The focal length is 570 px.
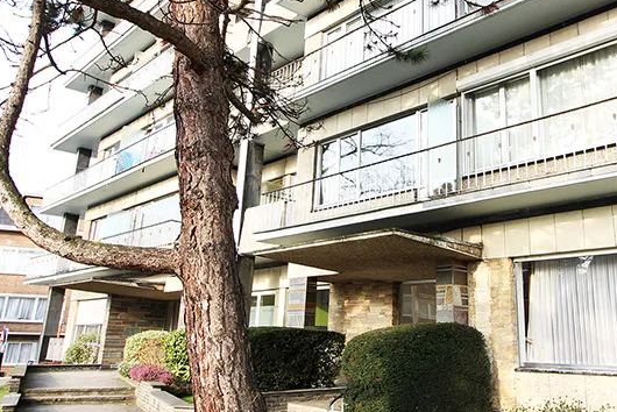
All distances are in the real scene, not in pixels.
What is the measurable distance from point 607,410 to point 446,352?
2.31m

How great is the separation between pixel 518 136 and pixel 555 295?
9.09 ft

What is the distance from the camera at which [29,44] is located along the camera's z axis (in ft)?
17.6

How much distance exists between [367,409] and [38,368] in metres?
11.0

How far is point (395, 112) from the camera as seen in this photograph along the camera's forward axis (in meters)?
12.3

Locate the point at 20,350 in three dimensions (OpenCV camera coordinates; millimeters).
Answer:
(-17540, 8869, 39904)

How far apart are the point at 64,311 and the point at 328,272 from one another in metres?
19.8

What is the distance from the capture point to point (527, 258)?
29.3ft

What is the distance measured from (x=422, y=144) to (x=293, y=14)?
7.46m

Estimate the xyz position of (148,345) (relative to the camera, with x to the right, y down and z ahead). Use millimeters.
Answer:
(-3923, 3476, 15680)

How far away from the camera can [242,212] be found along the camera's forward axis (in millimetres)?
14968

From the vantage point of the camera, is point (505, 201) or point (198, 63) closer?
point (198, 63)

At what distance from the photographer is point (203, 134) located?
485 centimetres

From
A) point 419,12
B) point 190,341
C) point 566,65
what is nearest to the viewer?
point 190,341

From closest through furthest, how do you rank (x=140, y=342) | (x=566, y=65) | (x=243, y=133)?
1. (x=243, y=133)
2. (x=566, y=65)
3. (x=140, y=342)

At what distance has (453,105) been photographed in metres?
10.9

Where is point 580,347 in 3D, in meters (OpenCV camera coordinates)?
(4.03, 2.10, 8.13)

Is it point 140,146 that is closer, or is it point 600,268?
point 600,268

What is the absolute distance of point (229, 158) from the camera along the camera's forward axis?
5.05m

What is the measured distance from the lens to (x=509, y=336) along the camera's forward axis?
29.3 ft

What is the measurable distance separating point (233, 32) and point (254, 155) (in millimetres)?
6994

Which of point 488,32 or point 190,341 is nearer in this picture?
point 190,341

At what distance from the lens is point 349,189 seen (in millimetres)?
12642
